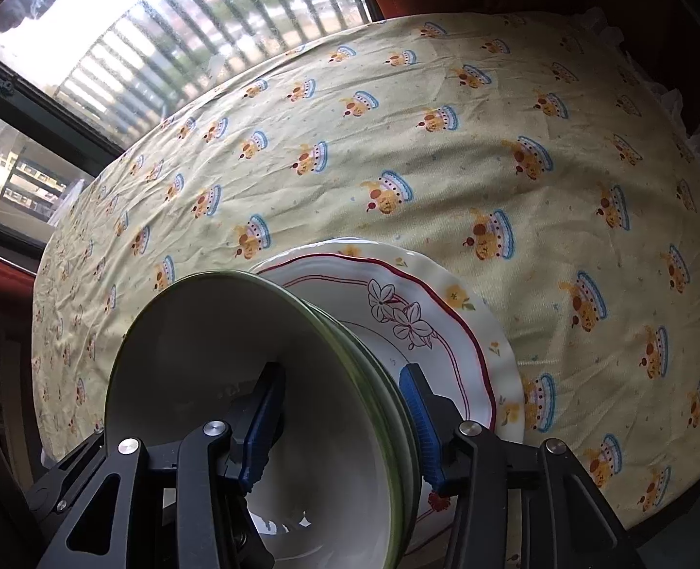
point column 370, row 332 or point column 245, row 411 nearer camera = point column 245, row 411
line length point column 139, row 196 to point column 362, row 236 (m) = 0.340
Euclidean distance point column 553, row 428 to point column 104, row 253 (m) = 0.546
3D dist point column 370, row 332 to point column 245, row 411 (m) = 0.093
farther of point column 218, row 410 and point column 362, row 236 = point column 362, row 236
closer to camera (point column 104, row 253 vs point column 553, row 428) = point column 553, row 428
viewer distance to point column 139, row 196 (m) = 0.332
